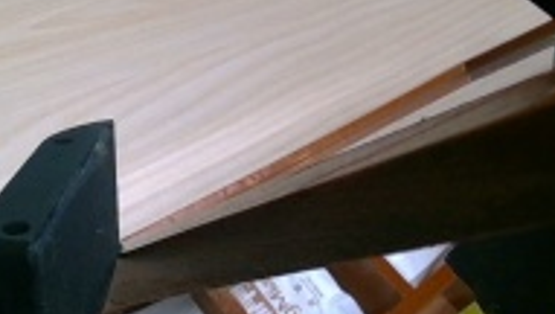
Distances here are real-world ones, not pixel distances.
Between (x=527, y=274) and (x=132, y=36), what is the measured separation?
310 millimetres

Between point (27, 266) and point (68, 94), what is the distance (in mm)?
261

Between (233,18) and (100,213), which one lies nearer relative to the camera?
(100,213)

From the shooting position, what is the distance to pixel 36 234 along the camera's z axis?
6.8 cm

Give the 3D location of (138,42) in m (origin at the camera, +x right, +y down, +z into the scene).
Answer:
(-0.081, -0.066, 0.357)

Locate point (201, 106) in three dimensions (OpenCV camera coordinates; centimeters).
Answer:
(-4.2, -2.8, 34.1)

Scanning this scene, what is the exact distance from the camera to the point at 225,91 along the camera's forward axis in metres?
0.356

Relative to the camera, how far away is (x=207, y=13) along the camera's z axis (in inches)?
15.67

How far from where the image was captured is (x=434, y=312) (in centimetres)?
25.0

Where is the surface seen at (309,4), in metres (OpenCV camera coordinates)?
(0.022, -0.108, 0.446)

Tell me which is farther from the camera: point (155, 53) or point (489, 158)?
point (155, 53)

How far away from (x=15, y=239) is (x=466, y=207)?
47mm

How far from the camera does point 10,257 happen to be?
0.067m

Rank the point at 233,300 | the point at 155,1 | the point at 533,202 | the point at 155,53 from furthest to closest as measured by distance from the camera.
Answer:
the point at 155,1, the point at 155,53, the point at 233,300, the point at 533,202

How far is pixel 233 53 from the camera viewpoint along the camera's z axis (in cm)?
38.0

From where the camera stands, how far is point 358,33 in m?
0.444

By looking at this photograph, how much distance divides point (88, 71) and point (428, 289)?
0.202 meters

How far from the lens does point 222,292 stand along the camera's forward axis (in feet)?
0.698

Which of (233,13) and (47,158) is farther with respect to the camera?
(233,13)

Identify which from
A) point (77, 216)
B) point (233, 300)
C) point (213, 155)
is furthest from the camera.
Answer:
point (213, 155)

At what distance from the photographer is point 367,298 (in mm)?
247

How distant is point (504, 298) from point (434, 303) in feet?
0.547

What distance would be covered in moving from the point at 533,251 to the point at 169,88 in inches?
10.96
